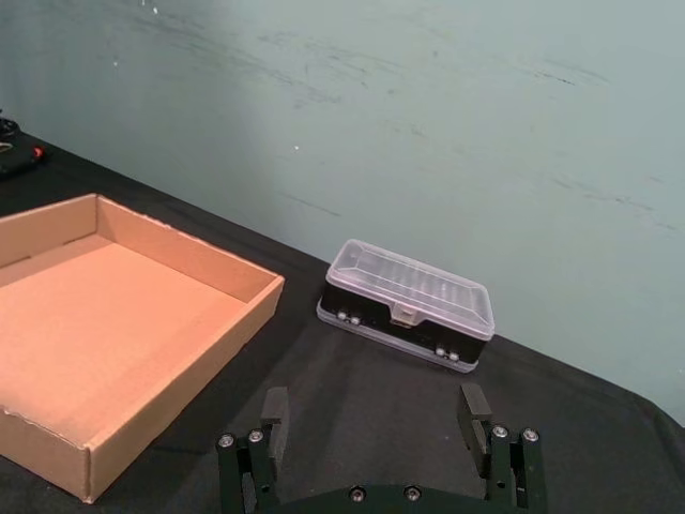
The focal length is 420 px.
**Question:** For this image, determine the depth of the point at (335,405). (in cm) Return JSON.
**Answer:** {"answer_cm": 30.7}

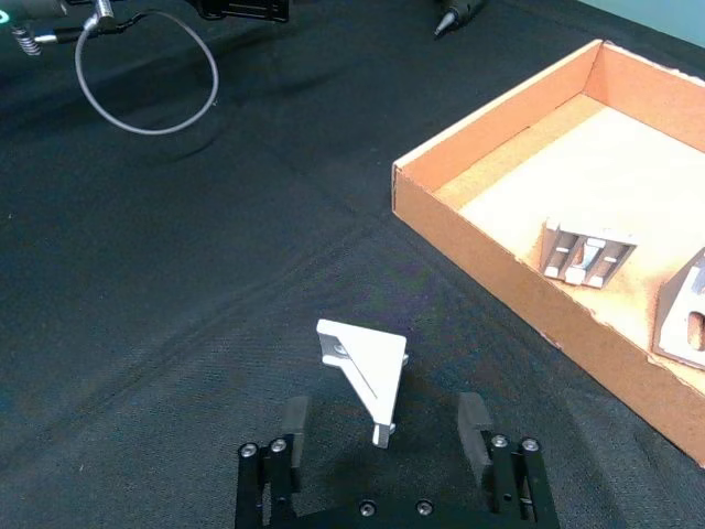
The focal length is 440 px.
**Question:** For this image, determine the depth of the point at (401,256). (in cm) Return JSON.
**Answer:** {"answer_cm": 25.5}

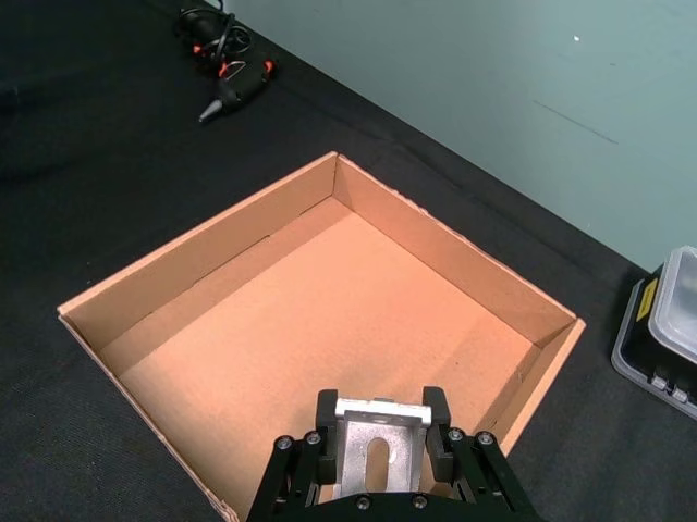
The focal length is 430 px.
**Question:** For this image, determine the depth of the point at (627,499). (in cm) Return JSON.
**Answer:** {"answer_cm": 22.7}

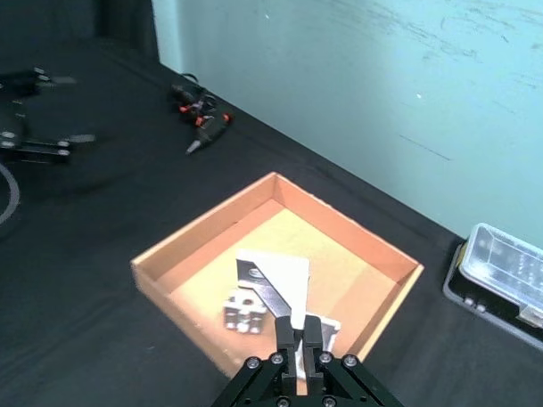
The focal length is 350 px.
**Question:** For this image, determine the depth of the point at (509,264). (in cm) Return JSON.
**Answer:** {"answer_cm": 36.3}

